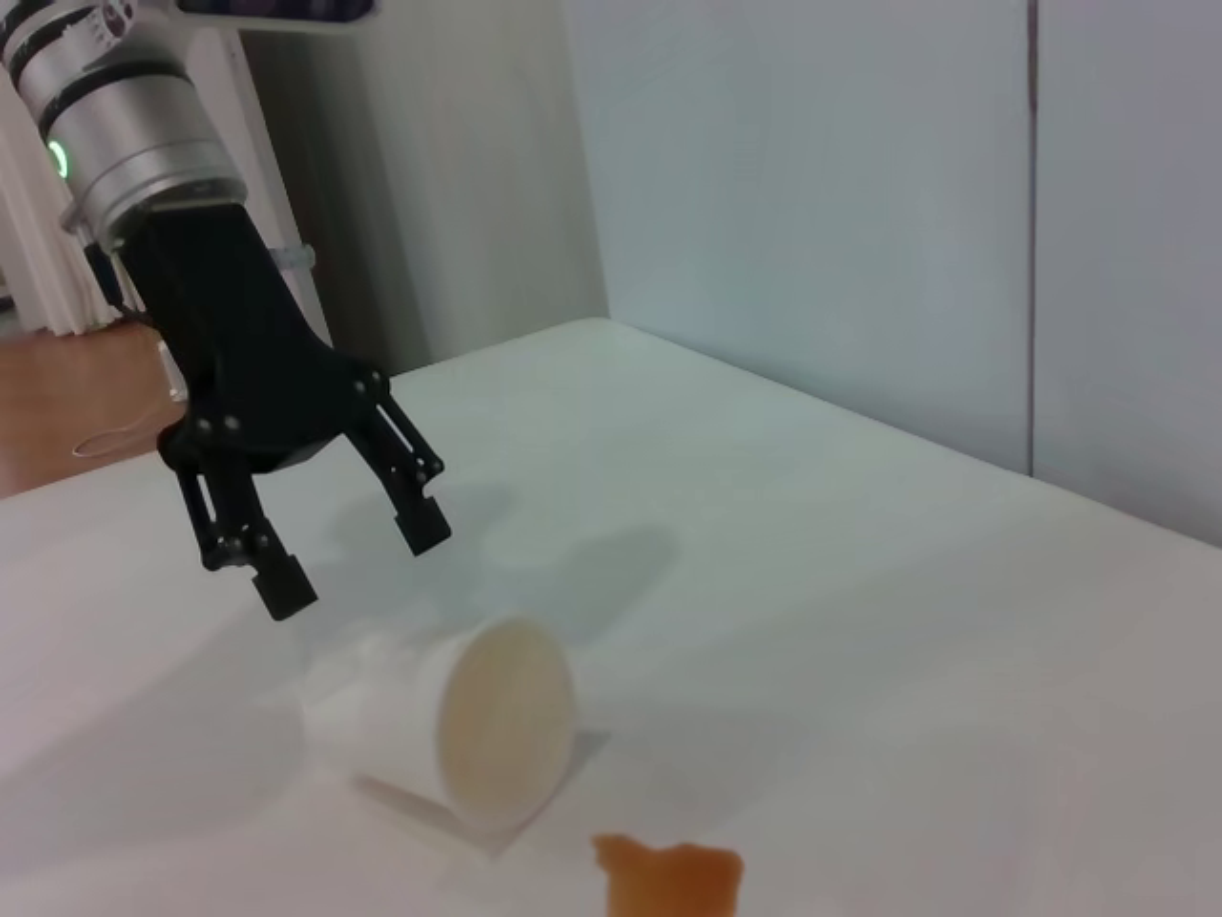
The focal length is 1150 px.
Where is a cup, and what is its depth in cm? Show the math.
Location: (470, 721)
Endpoints: (431, 638), (449, 812)
Apparent size = sqrt((449 - 431)**2 + (812 - 638)**2) = 175 px
True size ~ 5.8 cm
Depth = focal length * true size / apparent size = 1150 * 5.8 / 175 = 38.1 cm
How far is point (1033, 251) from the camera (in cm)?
57.0
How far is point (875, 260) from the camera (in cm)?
67.0
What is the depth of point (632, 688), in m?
0.482
